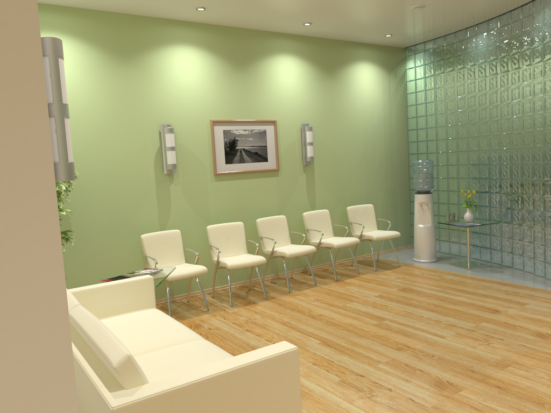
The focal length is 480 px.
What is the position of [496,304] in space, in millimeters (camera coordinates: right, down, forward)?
(2303, 1021, 4963)

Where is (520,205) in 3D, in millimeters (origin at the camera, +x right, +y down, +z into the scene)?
(3180, -17, 6192)

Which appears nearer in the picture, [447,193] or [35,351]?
[35,351]

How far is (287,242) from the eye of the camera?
253 inches

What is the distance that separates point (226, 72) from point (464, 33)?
139 inches

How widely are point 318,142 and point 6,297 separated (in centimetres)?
603

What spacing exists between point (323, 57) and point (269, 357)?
5602mm

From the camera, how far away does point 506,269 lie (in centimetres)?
636

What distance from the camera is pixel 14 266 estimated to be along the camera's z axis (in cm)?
119

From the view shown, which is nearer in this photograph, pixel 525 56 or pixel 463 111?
pixel 525 56

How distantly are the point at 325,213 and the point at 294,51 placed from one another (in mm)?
2317

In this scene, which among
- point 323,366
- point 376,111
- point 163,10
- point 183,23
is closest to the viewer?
point 323,366

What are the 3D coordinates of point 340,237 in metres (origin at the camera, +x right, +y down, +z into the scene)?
(0.92, 0.44, 6.68)

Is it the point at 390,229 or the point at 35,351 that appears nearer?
the point at 35,351

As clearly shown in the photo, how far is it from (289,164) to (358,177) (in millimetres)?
1332

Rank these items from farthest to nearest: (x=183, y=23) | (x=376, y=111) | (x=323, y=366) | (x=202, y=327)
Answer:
(x=376, y=111)
(x=183, y=23)
(x=202, y=327)
(x=323, y=366)

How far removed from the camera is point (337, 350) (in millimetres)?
4022

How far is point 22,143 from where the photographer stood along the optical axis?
119 cm

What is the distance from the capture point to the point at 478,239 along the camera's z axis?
699cm

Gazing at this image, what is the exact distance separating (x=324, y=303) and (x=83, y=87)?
11.5 ft

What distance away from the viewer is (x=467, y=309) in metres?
4.87

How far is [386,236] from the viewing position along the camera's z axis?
264 inches

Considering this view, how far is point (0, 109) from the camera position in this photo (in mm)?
1158
